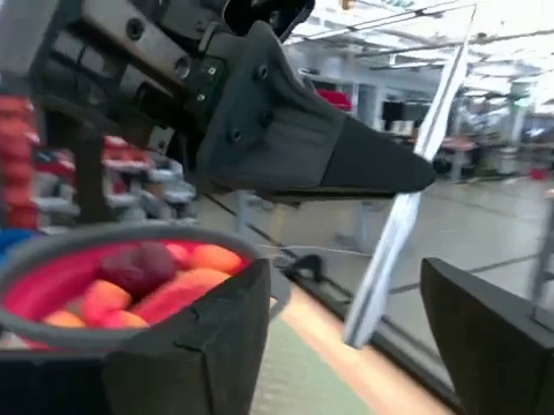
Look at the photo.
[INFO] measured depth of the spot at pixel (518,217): 4.7 meters
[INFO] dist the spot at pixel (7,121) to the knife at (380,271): 2.6 meters
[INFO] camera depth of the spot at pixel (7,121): 2.2 meters
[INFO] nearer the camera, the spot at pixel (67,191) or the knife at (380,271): the knife at (380,271)
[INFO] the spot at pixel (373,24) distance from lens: 5.0 meters
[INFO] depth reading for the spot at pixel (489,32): 4.4 meters
